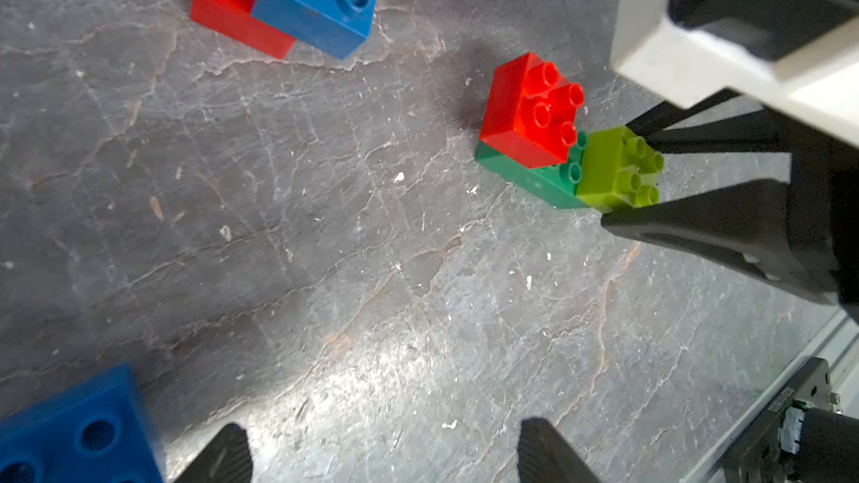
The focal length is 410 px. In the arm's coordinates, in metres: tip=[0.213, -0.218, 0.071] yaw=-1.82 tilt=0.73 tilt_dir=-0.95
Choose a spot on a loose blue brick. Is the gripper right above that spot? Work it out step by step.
Loose blue brick: pixel (70, 469)
Where the gripper would land: (296, 377)
Offset right in the image ≈ -0.063 m
Offset up in the image ≈ -0.006 m
Image right, in the arm's axes = (cos(yaw), sin(yaw)) = (cos(-1.82), sin(-1.82)) = (-0.247, -0.969)
Image up, in the arm's axes = (-sin(yaw), cos(yaw)) = (0.969, -0.247)
Move = offset right * image right + offset up * image up = -0.063 * (-0.247, -0.969) + (-0.006) * (0.969, -0.247) = (0.010, 0.063) m
Target = tip + move = (0.213, -0.218) + (0.010, 0.063) = (0.223, -0.155) m
Distance to move = sqrt(0.010^2 + 0.063^2) = 0.064 m
Lined up (within 0.02 m)? 0.064 >= 0.02, so no
